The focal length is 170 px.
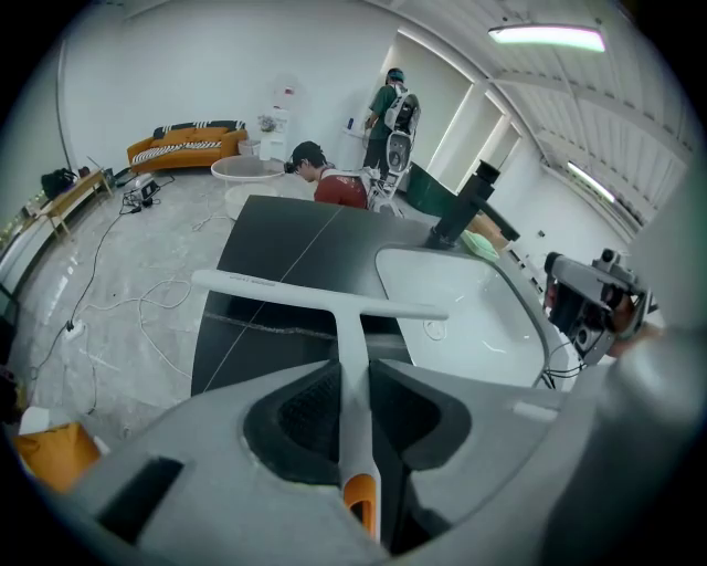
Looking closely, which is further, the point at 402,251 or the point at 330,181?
the point at 330,181

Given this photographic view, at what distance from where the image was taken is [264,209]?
0.229 m

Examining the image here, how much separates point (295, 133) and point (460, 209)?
8.962ft

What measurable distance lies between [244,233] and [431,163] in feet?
12.392

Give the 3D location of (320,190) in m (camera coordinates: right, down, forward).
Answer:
(-0.183, -0.463, 0.818)

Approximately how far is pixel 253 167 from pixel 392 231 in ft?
4.927

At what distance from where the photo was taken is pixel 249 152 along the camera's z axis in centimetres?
155.9

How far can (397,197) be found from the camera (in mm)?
2803

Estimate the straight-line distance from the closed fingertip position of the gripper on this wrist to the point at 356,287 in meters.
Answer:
0.095

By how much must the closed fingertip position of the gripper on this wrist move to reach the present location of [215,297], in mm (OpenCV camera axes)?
(-141, -34, 21)

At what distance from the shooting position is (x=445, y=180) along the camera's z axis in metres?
3.081

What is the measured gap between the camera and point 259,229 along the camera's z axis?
20.0cm

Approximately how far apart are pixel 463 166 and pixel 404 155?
2341 millimetres

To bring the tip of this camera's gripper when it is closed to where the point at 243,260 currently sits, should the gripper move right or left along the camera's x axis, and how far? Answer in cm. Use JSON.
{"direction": "left", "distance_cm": 13.4}

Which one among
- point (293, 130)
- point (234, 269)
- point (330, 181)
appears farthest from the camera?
point (293, 130)

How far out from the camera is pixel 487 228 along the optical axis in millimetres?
2263

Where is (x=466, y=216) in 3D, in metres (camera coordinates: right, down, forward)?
(0.231, -0.127, 0.296)

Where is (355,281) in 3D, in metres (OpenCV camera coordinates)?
(0.000, 0.005, 0.202)

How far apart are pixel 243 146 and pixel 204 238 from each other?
140.4 centimetres

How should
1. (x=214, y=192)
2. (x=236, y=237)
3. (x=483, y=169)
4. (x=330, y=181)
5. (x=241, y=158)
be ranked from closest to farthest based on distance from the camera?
(x=236, y=237) → (x=483, y=169) → (x=330, y=181) → (x=241, y=158) → (x=214, y=192)

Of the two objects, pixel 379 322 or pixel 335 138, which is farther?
pixel 335 138

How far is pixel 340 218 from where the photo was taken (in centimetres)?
27.5

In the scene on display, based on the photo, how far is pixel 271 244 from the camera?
192 millimetres

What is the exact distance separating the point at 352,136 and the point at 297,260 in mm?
2432

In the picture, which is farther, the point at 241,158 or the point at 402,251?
the point at 241,158

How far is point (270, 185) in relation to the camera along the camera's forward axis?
1139mm
